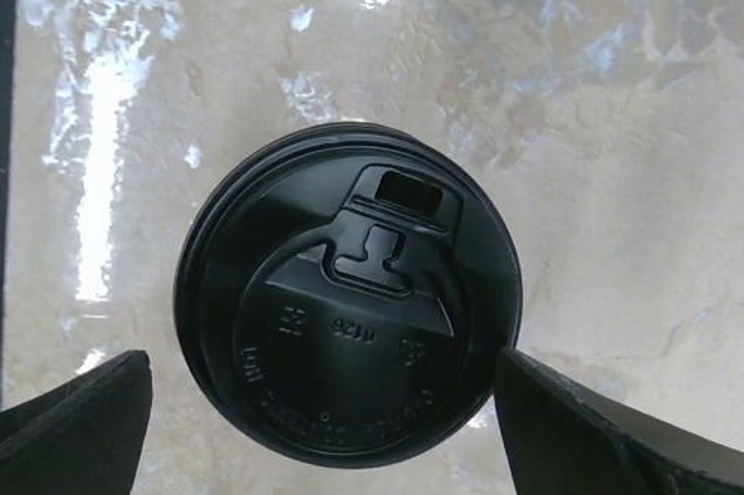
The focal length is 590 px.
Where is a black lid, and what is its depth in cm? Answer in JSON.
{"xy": [349, 289], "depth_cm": 14.1}
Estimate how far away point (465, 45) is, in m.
0.25
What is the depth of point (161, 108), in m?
0.24
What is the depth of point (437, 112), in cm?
25.1
